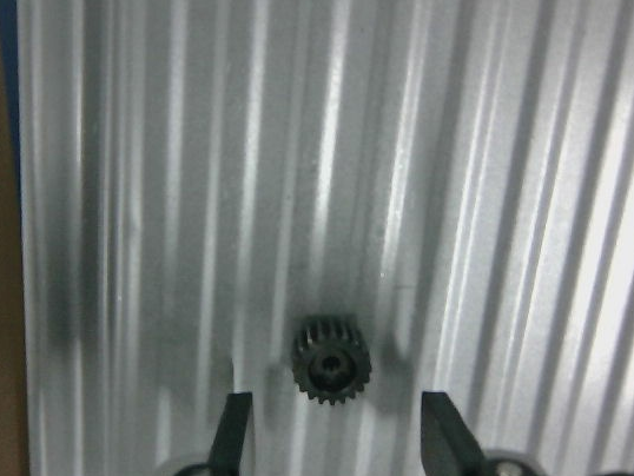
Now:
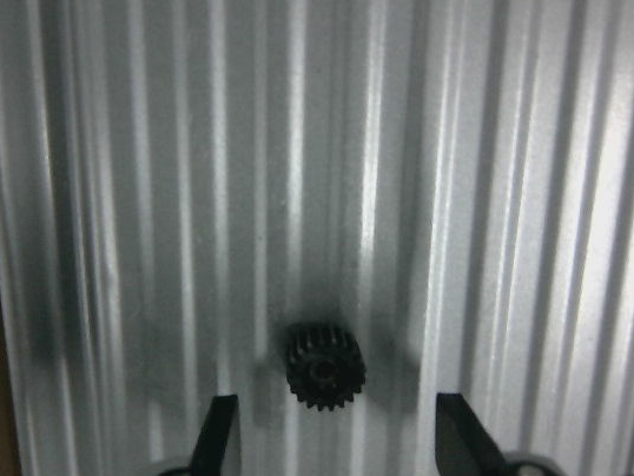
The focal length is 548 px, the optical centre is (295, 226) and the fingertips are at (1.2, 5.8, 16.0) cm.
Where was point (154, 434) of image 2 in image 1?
[163, 428]
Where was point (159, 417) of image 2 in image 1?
[168, 412]
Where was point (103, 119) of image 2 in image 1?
[139, 63]
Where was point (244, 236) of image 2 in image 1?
[272, 193]
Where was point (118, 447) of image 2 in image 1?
[126, 442]
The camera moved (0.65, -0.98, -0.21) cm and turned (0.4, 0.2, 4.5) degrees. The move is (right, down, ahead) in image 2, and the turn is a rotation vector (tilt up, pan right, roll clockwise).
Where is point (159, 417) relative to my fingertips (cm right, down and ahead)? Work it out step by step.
Match in image 1: (168, 412)
Lens distortion: small
With the camera's turn undone = (168, 412) rotated by (-0.4, -0.2, -4.5) degrees = (181, 426)
Disparity in x = 181 − 159 = 22 px
Pixels from centre = 181 − 295 = -114 px
Depth = (focal length × move right − pixels from centre × move ahead) / disparity = (548 × 0.65 − (-114) × (-0.21)) / 22 = (356.2 − 23.94) / 22 = 332.26 / 22 = 15.1 cm
Right of the camera = (x − centre x) × depth / focal length = (159 − 295) × 15.1 / 548 = -3.7 cm
Down from the camera = (y − centre y) × depth / focal length = (417 − 226) × 15.1 / 548 = 5.3 cm
From the fingertips = (right, down, depth) − fingertips = (-3.7, 5.3, 15.1) − (1.2, 5.8, 16.0) = (-4.9, -0.5, -0.9) cm
Between the fingers? maybe
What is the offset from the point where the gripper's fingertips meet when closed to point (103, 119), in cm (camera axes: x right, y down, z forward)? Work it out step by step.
Match in image 1: (139, 63)
Lens distortion: small
With the camera's turn undone = (139, 63) rotated by (-0.4, -0.2, -4.5) degrees = (125, 80)
Disparity in y = 80 − 119 = -39 px
Pixels from centre = 80 − 226 = -146 px
Depth = (focal length × move down − pixels from centre × move ahead) / disparity = (548 × (-0.98) − (-146) × (-0.21)) / (-39) = (-537.04 − 30.66) / (-39) = -567.7 / (-39) = 14.6 cm
Right of the camera = (x − centre x) × depth / focal length = (103 − 295) × 14.6 / 548 = -5.1 cm
Down from the camera = (y − centre y) × depth / focal length = (119 − 226) × 14.6 / 548 = -2.9 cm
From the fingertips = (right, down, depth) − fingertips = (-5.1, -2.9, 14.6) − (1.2, 5.8, 16.0) = (-6.3, -8.7, -1.4) cm
Between the fingers? no
